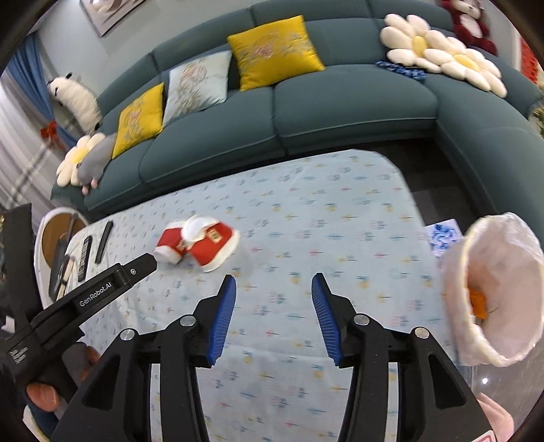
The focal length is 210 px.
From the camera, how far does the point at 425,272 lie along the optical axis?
0.792ft

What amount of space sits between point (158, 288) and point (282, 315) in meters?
0.256

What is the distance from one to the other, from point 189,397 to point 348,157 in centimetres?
44.5

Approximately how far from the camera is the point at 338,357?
0.066m

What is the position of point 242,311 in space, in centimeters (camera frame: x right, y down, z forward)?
(-4.6, 12.4, 29.7)

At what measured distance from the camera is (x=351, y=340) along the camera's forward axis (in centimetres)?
7.0

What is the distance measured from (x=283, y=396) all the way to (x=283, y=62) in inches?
46.03

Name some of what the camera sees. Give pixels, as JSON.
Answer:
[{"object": "white-lined trash bin", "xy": [493, 288]}]

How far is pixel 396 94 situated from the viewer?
23.20 inches

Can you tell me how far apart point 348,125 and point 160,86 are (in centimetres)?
118.1

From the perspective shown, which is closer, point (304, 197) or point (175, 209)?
point (304, 197)

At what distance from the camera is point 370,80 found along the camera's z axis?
2.116ft

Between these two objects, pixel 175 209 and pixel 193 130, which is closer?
pixel 175 209

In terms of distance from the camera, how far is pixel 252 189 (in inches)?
16.84

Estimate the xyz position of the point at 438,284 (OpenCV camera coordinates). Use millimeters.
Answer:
(235, 80, 224)

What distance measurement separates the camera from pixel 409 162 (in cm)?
87.0

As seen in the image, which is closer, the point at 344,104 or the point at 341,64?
the point at 344,104

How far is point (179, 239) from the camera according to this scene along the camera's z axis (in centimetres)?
36.7
